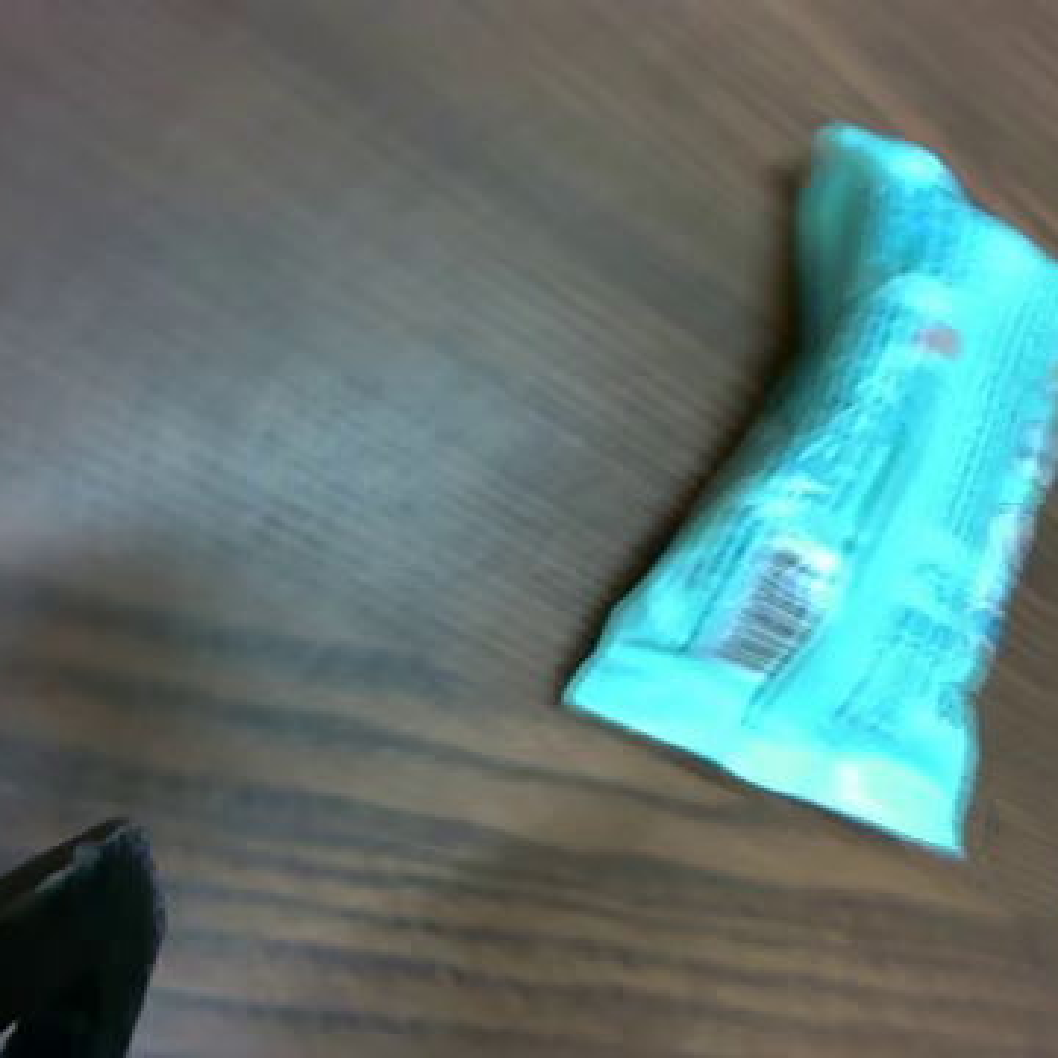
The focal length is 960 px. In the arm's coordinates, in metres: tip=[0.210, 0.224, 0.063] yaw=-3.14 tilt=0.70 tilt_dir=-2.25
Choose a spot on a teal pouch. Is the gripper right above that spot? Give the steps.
Teal pouch: pixel (794, 648)
Going straight down, the gripper lands at: (408, 768)
Error right in the picture ~ 0.063 m
Error up in the picture ~ 0.020 m
Picture right, in the arm's axes = (cos(yaw), sin(yaw)) = (cos(-3.14), sin(-3.14)) = (-1.000, -0.002)
Picture up, in the arm's axes = (-sin(yaw), cos(yaw)) = (0.002, -1.000)
Move = error right * picture right + error up * picture up = 0.063 * (-1.000, -0.002) + 0.020 * (0.002, -1.000) = (-0.063, -0.020) m
Target = tip + move = (0.210, 0.224) + (-0.063, -0.020) = (0.147, 0.204) m
Length of the move = sqrt((-0.063)**2 + (-0.020)**2) = 0.066 m
Lined up (within 0.02 m)? 0.066 >= 0.02, so no
